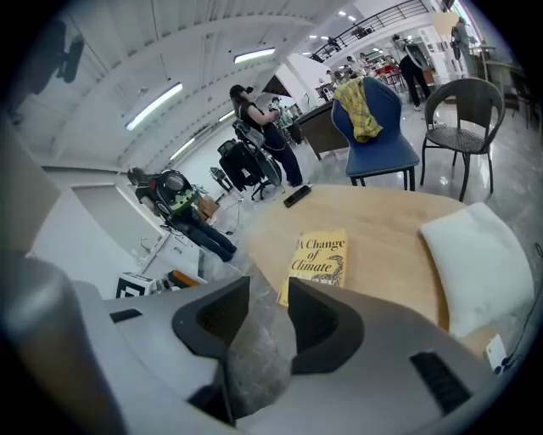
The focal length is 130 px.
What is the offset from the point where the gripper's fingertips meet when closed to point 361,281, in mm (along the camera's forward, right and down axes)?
(137, 216, 98)

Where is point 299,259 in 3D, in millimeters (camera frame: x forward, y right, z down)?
(368, 82, 129)

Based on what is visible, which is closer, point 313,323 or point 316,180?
point 313,323

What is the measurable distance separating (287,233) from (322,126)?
5.552ft

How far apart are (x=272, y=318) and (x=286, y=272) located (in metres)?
0.601

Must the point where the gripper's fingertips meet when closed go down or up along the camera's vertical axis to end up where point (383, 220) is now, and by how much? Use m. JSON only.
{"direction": "up", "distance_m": 0.041}

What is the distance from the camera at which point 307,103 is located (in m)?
3.696

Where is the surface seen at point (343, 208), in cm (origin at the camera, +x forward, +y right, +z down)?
(43.2, 26.0, -2.8)

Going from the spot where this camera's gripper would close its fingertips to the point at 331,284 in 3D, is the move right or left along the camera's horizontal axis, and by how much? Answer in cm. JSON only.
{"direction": "right", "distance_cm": 14.5}

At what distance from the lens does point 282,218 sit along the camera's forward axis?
2.078 ft

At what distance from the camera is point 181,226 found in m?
1.196

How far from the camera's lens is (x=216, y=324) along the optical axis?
0.061 meters

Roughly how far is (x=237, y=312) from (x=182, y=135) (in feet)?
18.250

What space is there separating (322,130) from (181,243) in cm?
268.9

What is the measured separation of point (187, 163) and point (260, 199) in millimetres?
3720

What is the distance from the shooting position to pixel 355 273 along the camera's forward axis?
0.873ft

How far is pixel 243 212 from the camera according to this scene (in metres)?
2.486

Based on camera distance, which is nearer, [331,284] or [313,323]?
[313,323]

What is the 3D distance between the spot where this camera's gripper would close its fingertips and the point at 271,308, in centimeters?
91.0

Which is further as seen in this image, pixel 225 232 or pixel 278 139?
pixel 225 232

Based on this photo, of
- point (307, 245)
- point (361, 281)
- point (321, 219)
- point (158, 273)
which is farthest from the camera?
point (158, 273)

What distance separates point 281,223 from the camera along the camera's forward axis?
61.6 cm

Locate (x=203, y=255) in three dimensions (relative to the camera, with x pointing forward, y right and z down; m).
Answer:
(2.205, -1.291, 0.734)

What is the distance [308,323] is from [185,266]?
1.897 m

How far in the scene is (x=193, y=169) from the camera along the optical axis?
13.738ft

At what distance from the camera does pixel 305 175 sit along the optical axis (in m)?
2.014

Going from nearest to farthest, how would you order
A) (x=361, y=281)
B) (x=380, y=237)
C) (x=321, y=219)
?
(x=361, y=281)
(x=380, y=237)
(x=321, y=219)
